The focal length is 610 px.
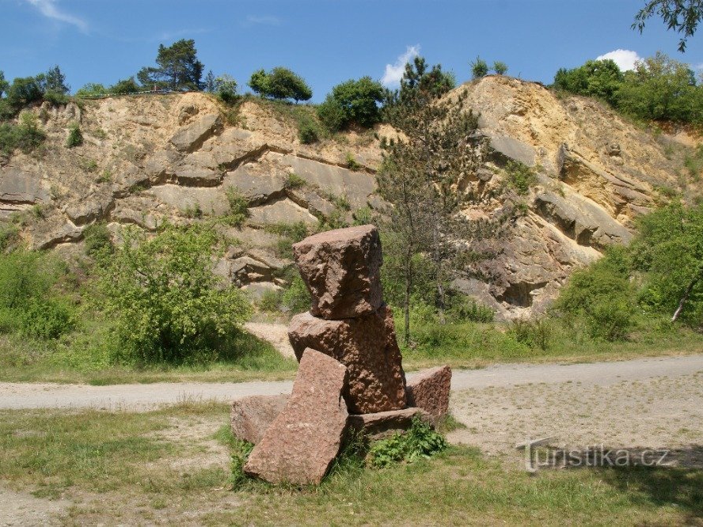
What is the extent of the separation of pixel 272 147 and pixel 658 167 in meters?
21.8

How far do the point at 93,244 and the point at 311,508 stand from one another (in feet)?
89.4

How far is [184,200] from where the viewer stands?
105 ft

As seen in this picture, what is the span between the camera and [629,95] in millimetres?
37729

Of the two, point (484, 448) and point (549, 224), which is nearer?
point (484, 448)

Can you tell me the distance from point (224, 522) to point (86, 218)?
1127 inches

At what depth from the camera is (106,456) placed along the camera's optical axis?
7.42 metres

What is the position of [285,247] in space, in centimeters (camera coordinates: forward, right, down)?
(3010, -328, -81)

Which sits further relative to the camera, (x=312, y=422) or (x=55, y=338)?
(x=55, y=338)

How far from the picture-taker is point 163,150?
3287 centimetres

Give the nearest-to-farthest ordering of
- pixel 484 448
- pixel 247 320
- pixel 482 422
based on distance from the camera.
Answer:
pixel 484 448
pixel 482 422
pixel 247 320

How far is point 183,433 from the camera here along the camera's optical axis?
8.94 metres

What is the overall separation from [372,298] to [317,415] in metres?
1.59

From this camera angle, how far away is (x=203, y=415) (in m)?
10.3

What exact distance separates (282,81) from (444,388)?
33.0 meters

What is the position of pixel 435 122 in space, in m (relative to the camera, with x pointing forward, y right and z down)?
(22.48, 3.08, -5.22)

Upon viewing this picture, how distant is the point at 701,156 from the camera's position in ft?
116

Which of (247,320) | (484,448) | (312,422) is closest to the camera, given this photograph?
(312,422)

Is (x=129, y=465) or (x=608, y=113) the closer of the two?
(x=129, y=465)

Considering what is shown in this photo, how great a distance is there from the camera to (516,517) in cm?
531

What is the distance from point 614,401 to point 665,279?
13.8 metres

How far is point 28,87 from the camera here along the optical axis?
109 feet

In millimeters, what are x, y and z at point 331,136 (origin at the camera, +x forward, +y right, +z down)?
(36050, -1202, -7544)
